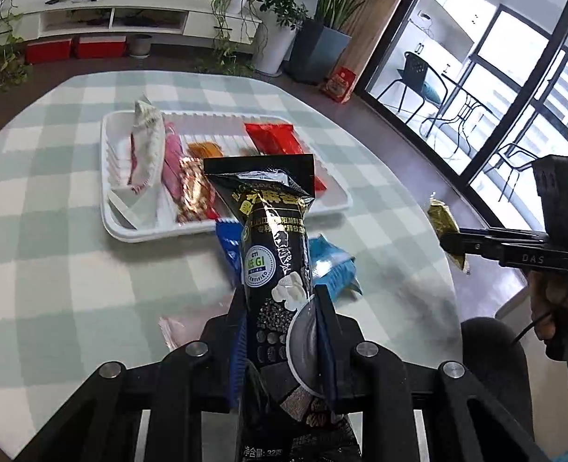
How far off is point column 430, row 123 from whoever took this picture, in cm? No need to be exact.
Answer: 275
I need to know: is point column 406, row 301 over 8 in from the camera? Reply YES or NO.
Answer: YES
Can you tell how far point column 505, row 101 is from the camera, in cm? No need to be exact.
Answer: 254
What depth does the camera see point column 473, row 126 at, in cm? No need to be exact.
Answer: 282
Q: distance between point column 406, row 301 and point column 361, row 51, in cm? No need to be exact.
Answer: 253
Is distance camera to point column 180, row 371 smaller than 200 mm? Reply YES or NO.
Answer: YES
